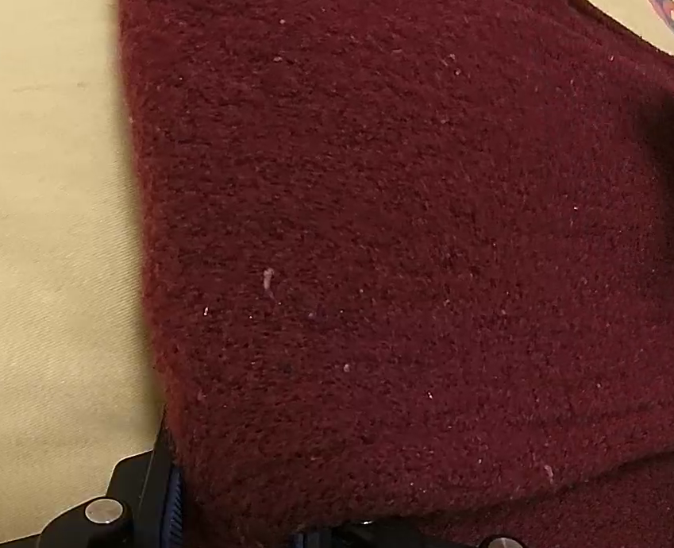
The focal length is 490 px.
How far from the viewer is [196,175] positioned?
0.326 ft

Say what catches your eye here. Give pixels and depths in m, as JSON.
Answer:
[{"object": "dark red knit sweater", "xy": [419, 233], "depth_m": 0.111}]

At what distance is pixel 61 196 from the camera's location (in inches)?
4.08

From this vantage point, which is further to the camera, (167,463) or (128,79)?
(128,79)

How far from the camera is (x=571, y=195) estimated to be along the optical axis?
0.137 m

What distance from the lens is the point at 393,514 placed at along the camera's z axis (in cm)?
8.6

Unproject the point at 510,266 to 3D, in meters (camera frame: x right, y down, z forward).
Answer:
(0.044, -0.002, 0.120)

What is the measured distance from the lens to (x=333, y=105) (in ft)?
0.365

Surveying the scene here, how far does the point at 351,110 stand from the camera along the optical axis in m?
0.112

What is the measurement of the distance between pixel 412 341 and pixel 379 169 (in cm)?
3.9

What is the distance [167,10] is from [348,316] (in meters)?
0.087

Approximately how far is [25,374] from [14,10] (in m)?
0.117

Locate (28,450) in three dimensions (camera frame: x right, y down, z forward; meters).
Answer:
(-0.064, 0.038, 0.084)

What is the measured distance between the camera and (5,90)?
107 millimetres

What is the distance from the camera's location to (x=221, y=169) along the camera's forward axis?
0.331 ft

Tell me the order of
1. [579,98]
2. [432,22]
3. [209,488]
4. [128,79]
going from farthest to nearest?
[579,98] → [432,22] → [128,79] → [209,488]

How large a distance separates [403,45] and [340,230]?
59 mm

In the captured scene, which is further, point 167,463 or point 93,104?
point 93,104
